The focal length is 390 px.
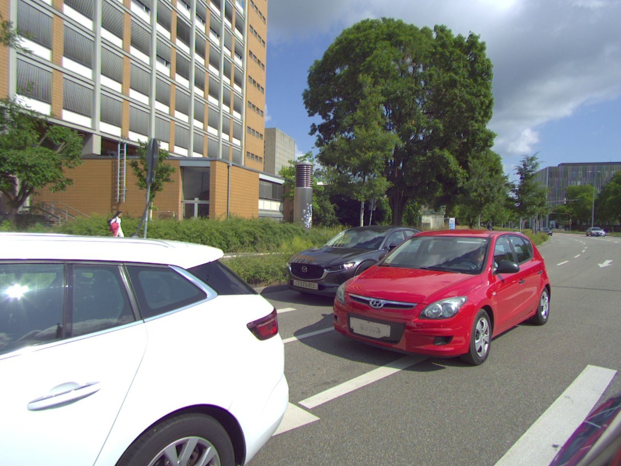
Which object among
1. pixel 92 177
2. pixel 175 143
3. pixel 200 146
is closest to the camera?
pixel 92 177

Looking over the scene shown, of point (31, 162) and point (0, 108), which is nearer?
point (0, 108)

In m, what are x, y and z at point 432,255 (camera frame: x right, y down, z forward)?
(1.92, 0.34, 6.35)

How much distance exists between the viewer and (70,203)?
25669mm

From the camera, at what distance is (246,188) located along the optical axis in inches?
1105

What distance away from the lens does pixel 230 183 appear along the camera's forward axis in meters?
25.9

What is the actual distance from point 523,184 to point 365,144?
22.8 meters

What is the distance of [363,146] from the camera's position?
13138 millimetres

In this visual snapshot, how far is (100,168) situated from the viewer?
2526cm

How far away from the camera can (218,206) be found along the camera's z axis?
24544 mm

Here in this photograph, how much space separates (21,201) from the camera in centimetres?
2228

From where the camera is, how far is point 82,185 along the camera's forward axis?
83.7ft

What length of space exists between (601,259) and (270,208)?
2193 cm

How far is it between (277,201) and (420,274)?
30003 millimetres

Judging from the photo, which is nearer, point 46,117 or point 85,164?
point 46,117

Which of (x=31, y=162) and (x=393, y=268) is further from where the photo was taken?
(x=31, y=162)

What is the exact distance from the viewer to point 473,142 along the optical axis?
31.9m

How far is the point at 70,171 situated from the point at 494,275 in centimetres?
2826

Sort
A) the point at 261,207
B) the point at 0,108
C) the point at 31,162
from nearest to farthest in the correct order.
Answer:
the point at 0,108 → the point at 31,162 → the point at 261,207

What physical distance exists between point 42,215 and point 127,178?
220 inches

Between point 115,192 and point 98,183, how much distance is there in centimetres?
144

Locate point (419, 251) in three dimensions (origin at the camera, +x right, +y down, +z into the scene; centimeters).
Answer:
(178, 29, 662)

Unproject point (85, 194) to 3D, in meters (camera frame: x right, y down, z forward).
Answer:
(-15.24, -2.54, 25.50)
